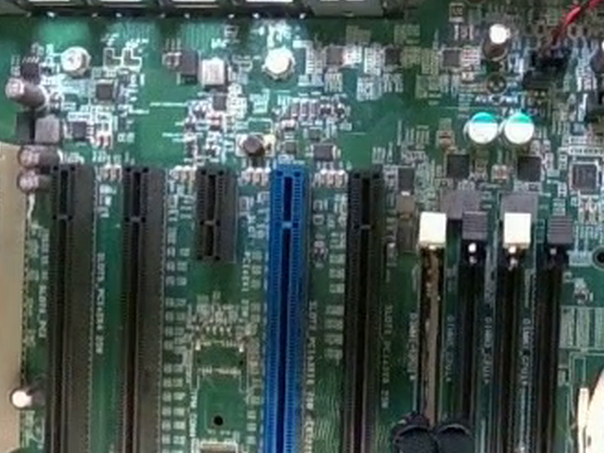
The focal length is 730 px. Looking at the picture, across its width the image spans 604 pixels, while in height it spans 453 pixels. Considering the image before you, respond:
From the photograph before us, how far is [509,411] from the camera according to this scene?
18.5 cm

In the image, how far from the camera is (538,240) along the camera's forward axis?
187 mm

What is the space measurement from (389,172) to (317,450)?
0.258ft

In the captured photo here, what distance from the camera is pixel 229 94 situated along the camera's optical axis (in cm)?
20.5

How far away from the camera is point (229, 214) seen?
0.199 m

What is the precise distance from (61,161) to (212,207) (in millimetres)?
49

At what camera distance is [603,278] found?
0.608 feet

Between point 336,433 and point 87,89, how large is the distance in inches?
4.68

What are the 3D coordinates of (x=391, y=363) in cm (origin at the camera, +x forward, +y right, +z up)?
(19.5, 2.4, -3.7)

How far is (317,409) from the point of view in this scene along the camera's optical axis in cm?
19.8

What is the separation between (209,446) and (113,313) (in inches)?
1.80

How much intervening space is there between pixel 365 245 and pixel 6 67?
4.55 inches

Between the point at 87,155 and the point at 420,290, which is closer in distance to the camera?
the point at 420,290

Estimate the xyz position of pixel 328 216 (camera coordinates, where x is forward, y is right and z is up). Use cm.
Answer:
(19.9, 0.8, 0.3)

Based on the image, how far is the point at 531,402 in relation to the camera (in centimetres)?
18.5

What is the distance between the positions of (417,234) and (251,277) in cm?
4.7

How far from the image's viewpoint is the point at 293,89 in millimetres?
202

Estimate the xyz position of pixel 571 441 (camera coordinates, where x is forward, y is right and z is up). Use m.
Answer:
(0.185, 0.071, -0.057)

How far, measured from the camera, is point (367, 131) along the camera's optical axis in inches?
7.79

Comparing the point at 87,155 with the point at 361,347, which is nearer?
the point at 361,347
